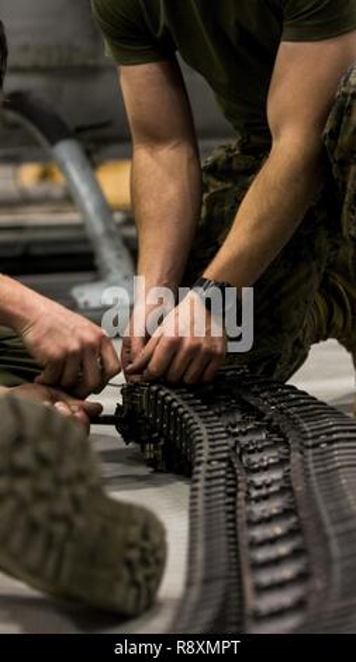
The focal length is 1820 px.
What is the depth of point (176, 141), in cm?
356.4
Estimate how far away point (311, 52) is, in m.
3.197
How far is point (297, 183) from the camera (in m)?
3.235
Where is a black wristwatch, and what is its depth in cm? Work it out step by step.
Pixel: (210, 289)
Edge pixels: (193, 286), (225, 295)
Size in pixels = sqrt((225 - 193)**2 + (295 - 286)**2) = 33 px
Actual size ~ 6.0 cm
Distance = focal length * actual size / size in pixels = 1820 * 6.0 / 33 = 330.9 cm
